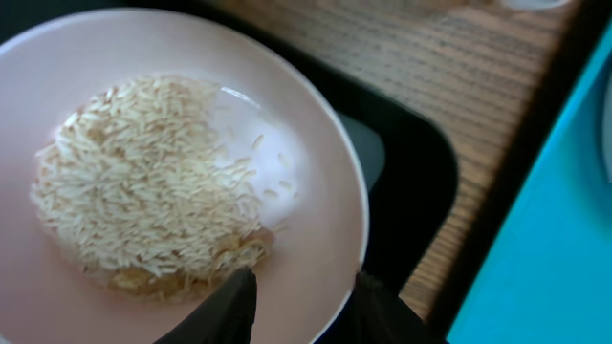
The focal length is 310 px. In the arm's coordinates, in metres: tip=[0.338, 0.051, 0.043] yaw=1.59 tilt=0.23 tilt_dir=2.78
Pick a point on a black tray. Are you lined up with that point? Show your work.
Black tray: at (403, 185)
Where the gripper would land: (298, 242)
Gap right in the picture ≈ 0.048 m
Gap up in the picture ≈ 0.017 m
Picture right, in the arm's axes = (cos(yaw), sin(yaw)) = (cos(1.59), sin(1.59)) = (-0.019, 1.000)
Picture up, in the arm's axes = (-sin(yaw), cos(yaw)) = (-1.000, -0.019)
Move = gap right × picture right + gap up × picture up = 0.048 × (-0.019, 1.000) + 0.017 × (-1.000, -0.019) = (-0.018, 0.048) m
Goal = tip + move = (0.338, 0.051) + (-0.018, 0.048) = (0.320, 0.099) m
Distance to move = √((-0.018)² + 0.048²) = 0.051 m
Lined up (within 0.02 m)? 0.051 ≥ 0.02, so no
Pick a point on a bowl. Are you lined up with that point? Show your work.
Bowl: at (94, 49)
Where the gripper would land: (298, 242)
Gap right in the picture ≈ -0.067 m
Gap up in the picture ≈ 0.070 m
Picture right, in the arm's axes = (cos(yaw), sin(yaw)) = (cos(1.59), sin(1.59)) = (-0.019, 1.000)
Picture up, in the arm's axes = (-sin(yaw), cos(yaw)) = (-1.000, -0.019)
Move = gap right × picture right + gap up × picture up = -0.067 × (-0.019, 1.000) + 0.070 × (-1.000, -0.019) = (-0.069, -0.068) m
Goal = tip + move = (0.338, 0.051) + (-0.069, -0.068) = (0.269, -0.017) m
Distance to move = √((-0.069)² + (-0.068)²) = 0.097 m
Lined up (within 0.02 m)? 0.097 ≥ 0.02, so no
